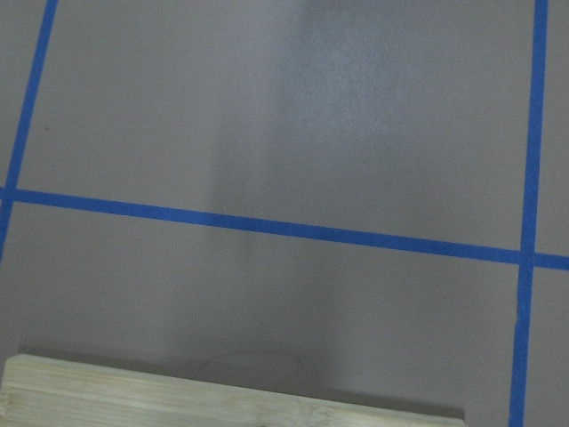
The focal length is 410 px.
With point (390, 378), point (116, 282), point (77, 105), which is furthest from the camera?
point (77, 105)

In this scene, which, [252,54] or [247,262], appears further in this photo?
[252,54]

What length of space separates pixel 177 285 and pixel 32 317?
0.115 metres

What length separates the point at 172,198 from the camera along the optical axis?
1.052 ft

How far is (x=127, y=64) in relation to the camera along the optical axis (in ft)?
1.110

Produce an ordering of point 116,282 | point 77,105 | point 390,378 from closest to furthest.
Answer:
point 390,378
point 116,282
point 77,105

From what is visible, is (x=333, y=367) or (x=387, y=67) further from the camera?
(x=387, y=67)

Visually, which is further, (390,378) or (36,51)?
(36,51)

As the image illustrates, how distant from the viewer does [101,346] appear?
30.8 centimetres

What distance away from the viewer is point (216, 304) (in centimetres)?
30.8

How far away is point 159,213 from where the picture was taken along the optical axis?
32.0 centimetres

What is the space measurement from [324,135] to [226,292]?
0.142 m

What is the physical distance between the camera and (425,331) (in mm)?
296

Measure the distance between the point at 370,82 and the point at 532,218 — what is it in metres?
0.158

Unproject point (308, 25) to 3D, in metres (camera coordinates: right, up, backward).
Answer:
(0.018, 0.151, -0.333)

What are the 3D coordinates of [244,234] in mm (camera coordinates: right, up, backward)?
(-31, -17, -313)

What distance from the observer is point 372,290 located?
302 mm

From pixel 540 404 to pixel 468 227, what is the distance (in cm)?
13.1

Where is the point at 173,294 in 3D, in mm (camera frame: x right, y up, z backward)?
(-84, -62, -310)

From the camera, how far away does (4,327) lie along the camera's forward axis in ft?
1.033

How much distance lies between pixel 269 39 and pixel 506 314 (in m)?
0.276

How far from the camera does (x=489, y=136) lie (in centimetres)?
31.1

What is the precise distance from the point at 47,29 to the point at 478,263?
39.6 cm
